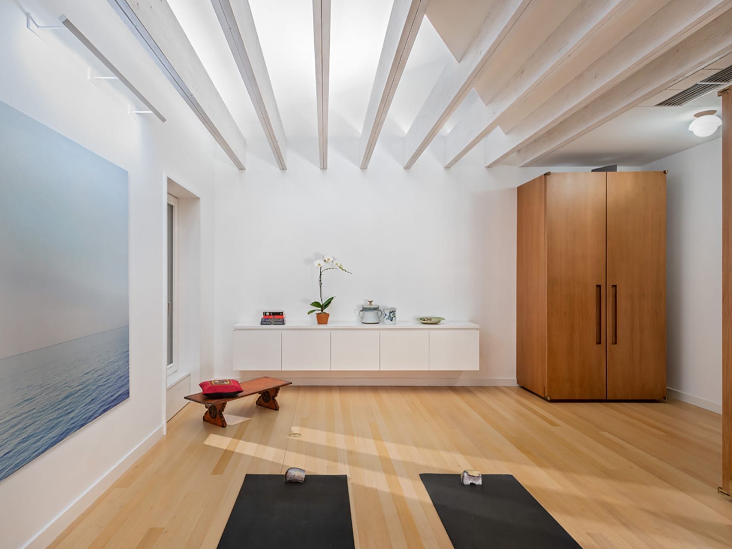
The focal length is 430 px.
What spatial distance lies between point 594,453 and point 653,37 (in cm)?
270

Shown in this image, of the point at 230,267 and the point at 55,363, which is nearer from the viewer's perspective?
the point at 55,363

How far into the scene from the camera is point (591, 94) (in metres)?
2.98

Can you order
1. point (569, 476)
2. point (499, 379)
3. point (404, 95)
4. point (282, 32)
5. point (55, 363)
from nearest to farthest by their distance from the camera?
point (55, 363), point (569, 476), point (282, 32), point (404, 95), point (499, 379)

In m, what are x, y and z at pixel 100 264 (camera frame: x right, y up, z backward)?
(-1.52, 0.06, -2.42)

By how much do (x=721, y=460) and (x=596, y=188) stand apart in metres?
2.61

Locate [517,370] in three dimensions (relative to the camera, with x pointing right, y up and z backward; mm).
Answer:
(1798, -1142, -5107)

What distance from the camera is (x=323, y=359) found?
4.68m

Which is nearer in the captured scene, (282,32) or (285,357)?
(282,32)

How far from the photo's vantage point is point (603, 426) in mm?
3713

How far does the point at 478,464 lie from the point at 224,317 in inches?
129

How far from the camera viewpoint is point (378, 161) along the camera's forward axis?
5.08 meters

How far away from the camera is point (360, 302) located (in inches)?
200

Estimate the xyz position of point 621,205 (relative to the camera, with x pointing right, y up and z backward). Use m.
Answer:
(2.62, 0.71, -4.43)

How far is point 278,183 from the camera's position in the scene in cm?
503

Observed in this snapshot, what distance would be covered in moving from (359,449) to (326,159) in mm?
3096

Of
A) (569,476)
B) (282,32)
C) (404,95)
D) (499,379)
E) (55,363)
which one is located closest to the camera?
(55,363)

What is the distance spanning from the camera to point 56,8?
2.01 metres

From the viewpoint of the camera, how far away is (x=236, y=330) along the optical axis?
4638 mm

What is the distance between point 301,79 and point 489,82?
1.76 m

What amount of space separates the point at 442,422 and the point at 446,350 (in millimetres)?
1124

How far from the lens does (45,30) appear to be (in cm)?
195

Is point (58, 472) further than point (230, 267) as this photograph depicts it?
No
